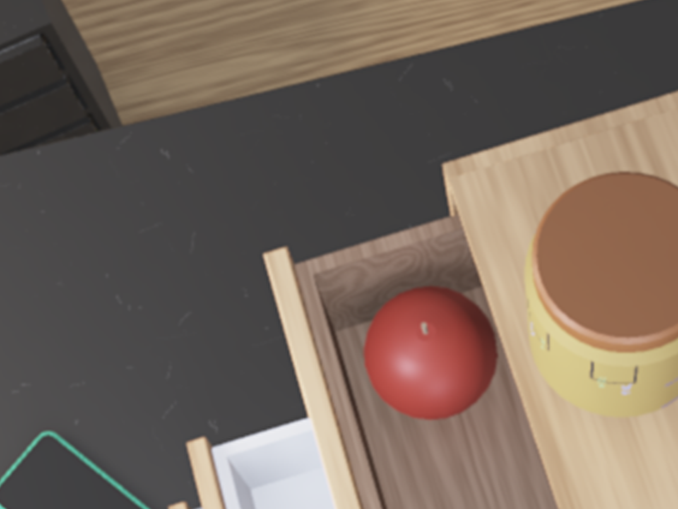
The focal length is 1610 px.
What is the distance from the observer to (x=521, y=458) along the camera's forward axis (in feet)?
2.806

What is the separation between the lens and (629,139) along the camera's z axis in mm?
791

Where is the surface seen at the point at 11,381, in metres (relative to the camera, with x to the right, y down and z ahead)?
(-0.268, 0.104, 1.317)

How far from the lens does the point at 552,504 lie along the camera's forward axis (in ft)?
2.767

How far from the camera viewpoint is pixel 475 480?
854 mm

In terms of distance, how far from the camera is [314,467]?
3.644 ft

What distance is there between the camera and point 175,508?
3.720 ft

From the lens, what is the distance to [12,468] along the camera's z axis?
127.9 centimetres

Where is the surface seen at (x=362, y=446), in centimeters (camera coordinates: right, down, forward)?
(1.1, 9.3, 78.0)

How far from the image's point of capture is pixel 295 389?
128.1 cm

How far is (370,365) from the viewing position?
837mm
